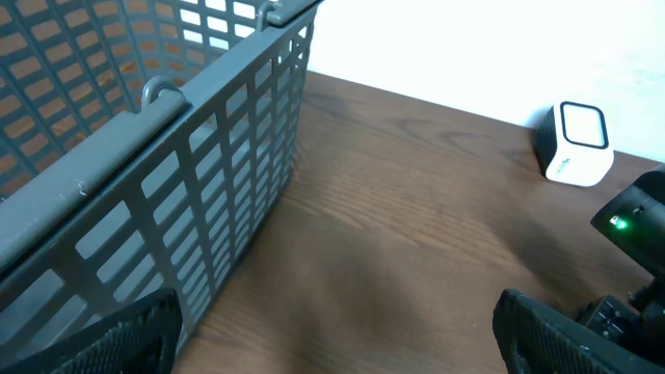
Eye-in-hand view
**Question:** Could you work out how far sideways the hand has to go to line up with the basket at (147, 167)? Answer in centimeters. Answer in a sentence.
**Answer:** The TCP must translate sideways to align with the basket at (147, 167), by 7.3 cm to the left.

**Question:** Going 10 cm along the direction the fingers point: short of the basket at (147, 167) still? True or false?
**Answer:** false

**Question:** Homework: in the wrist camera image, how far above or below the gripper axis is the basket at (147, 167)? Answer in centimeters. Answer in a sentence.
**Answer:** According to the wrist camera, the basket at (147, 167) sits relative to the claw's center line at 2.1 cm up.

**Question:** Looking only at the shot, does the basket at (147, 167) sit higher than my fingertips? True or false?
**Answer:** True.

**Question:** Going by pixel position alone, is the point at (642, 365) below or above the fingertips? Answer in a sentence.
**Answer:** In the camera image, the point at (642, 365) is below the fingertips.

